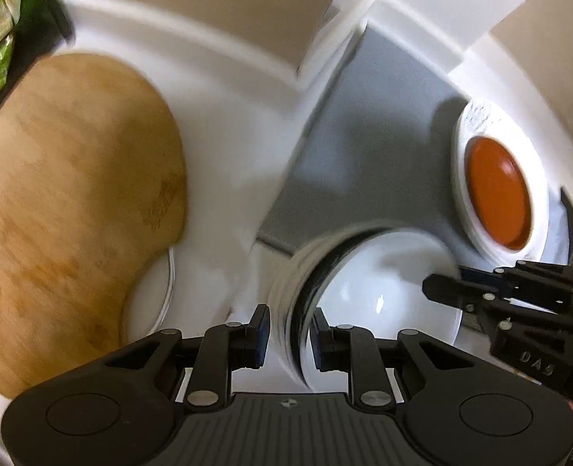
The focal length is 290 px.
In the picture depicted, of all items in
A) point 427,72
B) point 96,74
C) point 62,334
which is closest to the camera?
point 62,334

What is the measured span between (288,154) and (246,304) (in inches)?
5.15

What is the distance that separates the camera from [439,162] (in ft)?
0.954

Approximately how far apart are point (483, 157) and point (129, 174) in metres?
0.384

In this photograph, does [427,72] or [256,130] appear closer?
[256,130]

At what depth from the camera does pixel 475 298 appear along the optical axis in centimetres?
14.3

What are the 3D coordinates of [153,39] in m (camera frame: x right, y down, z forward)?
(-0.121, -0.177, 0.203)

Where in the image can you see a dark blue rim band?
(303,302)

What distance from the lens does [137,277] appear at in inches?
7.82

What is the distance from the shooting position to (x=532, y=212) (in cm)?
30.2

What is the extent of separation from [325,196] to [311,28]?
14.1cm

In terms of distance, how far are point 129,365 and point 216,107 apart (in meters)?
0.223

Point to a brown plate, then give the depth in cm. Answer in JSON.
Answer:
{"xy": [498, 201], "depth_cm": 29.6}

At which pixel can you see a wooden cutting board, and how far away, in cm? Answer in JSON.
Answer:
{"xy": [65, 209], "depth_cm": 18.8}

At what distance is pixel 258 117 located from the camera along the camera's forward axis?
9.64 inches

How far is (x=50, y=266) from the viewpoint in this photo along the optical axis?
180 mm

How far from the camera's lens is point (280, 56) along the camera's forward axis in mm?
193

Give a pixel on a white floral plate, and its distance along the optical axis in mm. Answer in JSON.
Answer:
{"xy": [466, 126], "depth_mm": 284}

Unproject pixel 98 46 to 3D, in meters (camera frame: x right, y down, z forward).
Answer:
(-0.203, -0.203, 0.219)

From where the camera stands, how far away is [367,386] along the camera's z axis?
6.3 centimetres

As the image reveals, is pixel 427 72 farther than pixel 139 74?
Yes

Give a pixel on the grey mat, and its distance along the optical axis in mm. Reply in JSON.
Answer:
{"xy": [368, 169], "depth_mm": 268}
